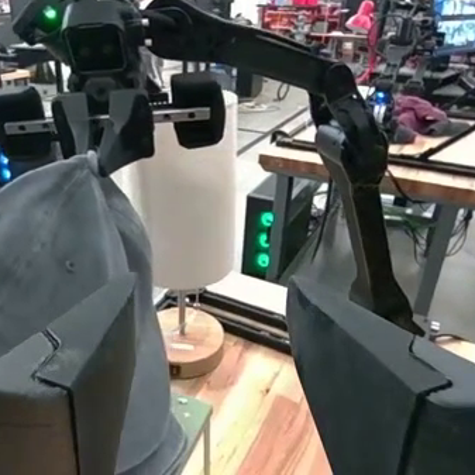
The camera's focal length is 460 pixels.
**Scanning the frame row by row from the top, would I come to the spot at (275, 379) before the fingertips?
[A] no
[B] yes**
[A]

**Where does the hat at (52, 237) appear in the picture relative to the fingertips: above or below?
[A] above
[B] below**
[A]

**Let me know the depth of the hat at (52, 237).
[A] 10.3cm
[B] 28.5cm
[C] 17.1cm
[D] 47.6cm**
[B]

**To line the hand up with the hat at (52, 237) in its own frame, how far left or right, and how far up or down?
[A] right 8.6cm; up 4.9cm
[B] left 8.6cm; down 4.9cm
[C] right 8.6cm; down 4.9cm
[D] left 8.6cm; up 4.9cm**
[B]

